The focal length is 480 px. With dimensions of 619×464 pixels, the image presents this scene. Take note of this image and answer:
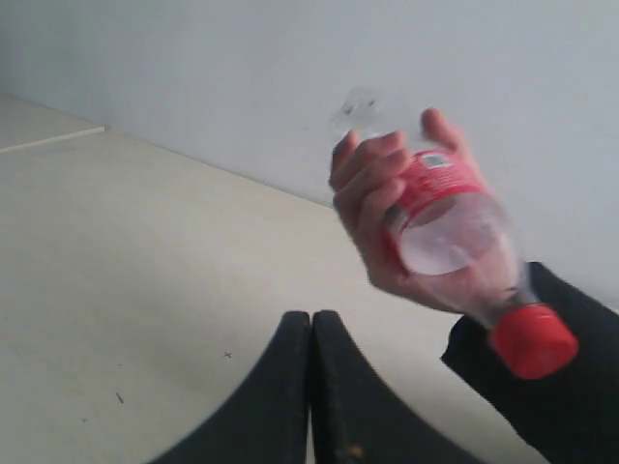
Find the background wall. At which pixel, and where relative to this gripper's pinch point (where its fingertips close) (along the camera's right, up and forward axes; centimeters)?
(241, 77), offset (-11.5, 26.6, 69.8)

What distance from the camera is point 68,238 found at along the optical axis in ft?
2.134

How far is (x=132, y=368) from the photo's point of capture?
45.8cm

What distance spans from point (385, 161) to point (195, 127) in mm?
709

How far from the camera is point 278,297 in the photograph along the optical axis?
0.581m

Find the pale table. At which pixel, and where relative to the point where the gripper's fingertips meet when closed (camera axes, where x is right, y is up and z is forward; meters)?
(144, 270), offset (-0.207, -0.038, 0.483)

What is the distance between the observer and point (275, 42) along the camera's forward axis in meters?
0.757

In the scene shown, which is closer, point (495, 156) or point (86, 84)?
point (495, 156)

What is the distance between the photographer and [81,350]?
47.2 centimetres

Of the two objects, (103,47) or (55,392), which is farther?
(103,47)

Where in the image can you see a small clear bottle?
(455,238)

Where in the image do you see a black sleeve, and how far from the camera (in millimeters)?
(551, 412), 274 millimeters

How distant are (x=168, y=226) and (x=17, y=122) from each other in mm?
566

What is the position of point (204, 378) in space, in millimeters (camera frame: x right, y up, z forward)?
(-98, -157, 456)

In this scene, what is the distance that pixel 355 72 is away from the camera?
70.9cm

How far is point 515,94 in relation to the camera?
0.612m

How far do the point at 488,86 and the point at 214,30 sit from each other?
456mm

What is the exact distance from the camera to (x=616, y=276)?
63.9 cm

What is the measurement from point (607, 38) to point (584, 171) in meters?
0.160

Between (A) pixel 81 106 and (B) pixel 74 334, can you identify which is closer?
(B) pixel 74 334

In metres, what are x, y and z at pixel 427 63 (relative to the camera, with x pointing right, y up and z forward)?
(0.162, 0.204, 0.652)
